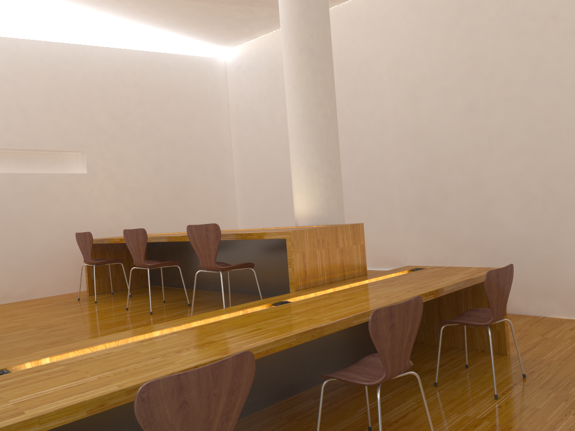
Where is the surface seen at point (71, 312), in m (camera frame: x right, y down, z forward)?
(-1.90, 0.85, 4.37)

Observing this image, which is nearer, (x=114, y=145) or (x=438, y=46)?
(x=438, y=46)

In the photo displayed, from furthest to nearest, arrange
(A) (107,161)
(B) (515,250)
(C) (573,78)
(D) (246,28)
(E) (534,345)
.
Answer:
(D) (246,28) → (A) (107,161) → (B) (515,250) → (C) (573,78) → (E) (534,345)

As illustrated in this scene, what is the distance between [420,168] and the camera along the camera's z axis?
5269mm

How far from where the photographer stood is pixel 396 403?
2.75 m

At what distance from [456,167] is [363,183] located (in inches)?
45.7

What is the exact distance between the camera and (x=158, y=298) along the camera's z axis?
15.8 ft

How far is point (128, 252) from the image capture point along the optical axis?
18.7 ft

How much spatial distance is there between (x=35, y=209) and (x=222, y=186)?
8.56ft

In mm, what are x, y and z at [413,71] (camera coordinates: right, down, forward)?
(1329, -1525, 5273)

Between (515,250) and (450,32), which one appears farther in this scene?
(450,32)

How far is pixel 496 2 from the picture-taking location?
15.2 feet

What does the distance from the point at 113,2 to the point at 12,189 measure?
2.34 metres

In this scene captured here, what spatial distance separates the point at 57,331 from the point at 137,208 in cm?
295

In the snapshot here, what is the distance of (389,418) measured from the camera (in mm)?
2555

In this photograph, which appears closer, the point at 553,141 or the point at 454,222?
the point at 553,141

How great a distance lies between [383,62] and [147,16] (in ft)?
9.41

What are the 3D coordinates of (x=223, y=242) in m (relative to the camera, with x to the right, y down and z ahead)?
(-0.61, 0.26, 4.80)

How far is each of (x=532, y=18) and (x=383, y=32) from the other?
1586 mm

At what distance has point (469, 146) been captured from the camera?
4.88 meters

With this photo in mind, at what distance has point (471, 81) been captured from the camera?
15.8 ft

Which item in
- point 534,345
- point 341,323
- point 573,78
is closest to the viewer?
point 341,323

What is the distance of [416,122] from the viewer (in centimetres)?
528
